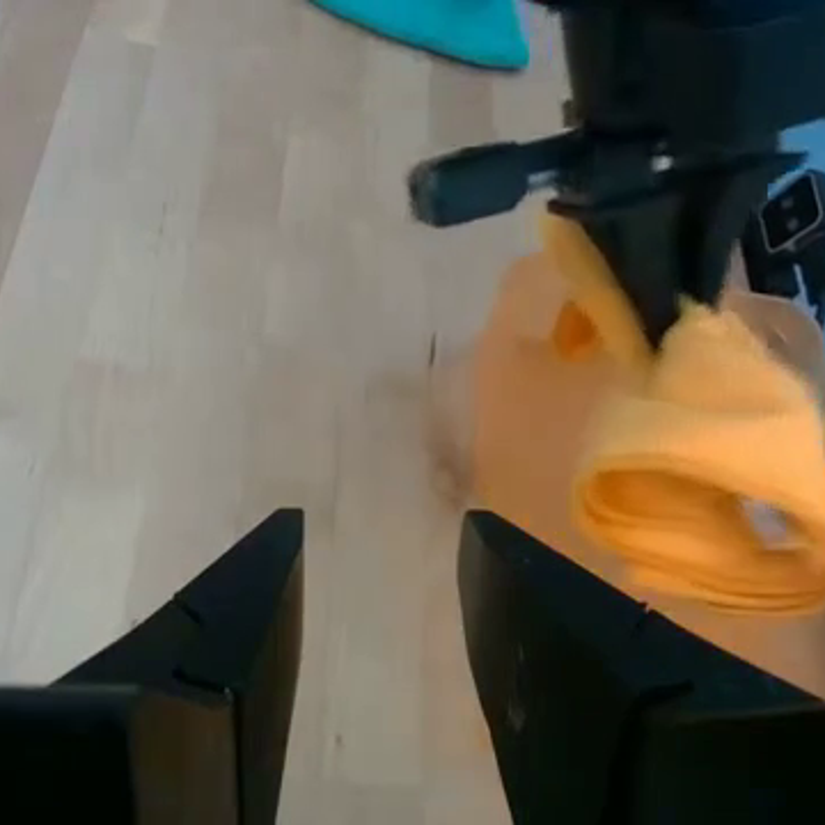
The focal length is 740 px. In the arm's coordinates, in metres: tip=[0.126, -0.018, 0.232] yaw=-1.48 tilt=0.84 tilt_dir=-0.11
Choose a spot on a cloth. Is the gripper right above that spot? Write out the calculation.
Cloth: at (713, 500)
Spot straight below the gripper: (219, 711)
Gap right in the image ≈ 0.145 m
Gap up in the image ≈ 0.054 m
Image right, in the arm's axes = (cos(yaw), sin(yaw)) = (cos(-1.48), sin(-1.48)) = (0.091, -0.996)
Image up, in the arm's axes = (-sin(yaw), cos(yaw)) = (0.996, 0.091)
Move = gap right × image right + gap up × image up = 0.145 × (0.091, -0.996) + 0.054 × (0.996, 0.091) = (0.067, -0.140) m
Target = tip + move = (0.126, -0.018) + (0.067, -0.140) = (0.193, -0.158) m
Distance to move = √(0.067² + (-0.140)²) = 0.155 m
Lined up (within 0.02 m)? 0.155 ≥ 0.02, so no
